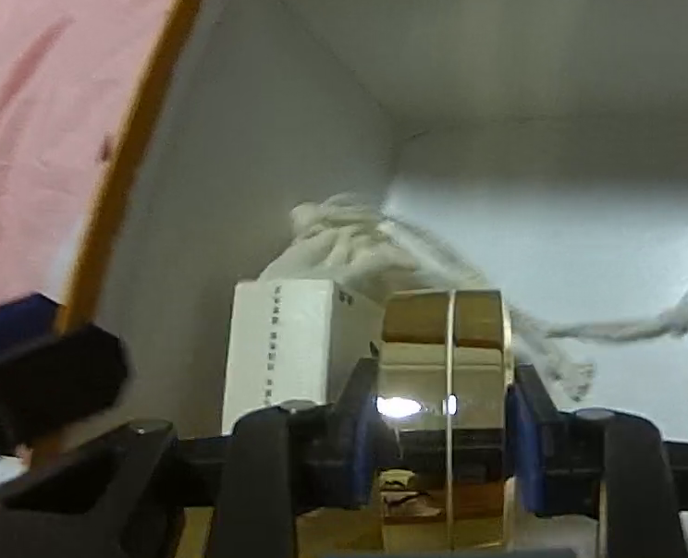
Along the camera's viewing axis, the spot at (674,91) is 18.0 centimeters out.
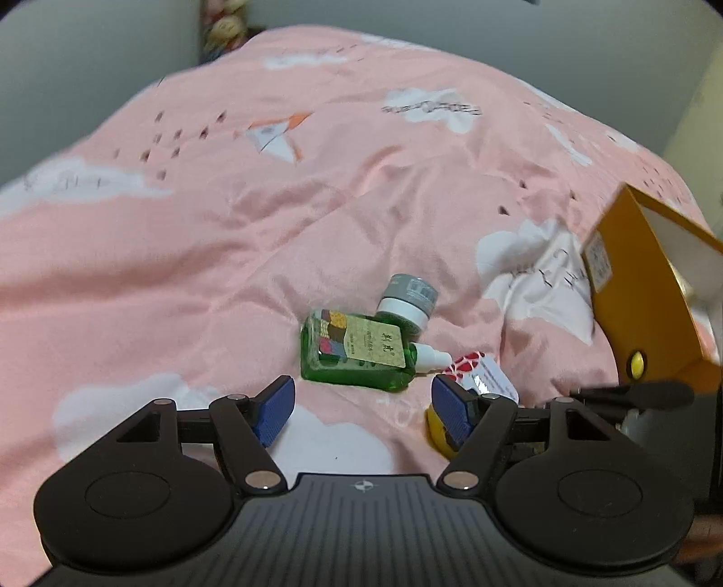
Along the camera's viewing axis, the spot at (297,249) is 25.8 centimeters out.
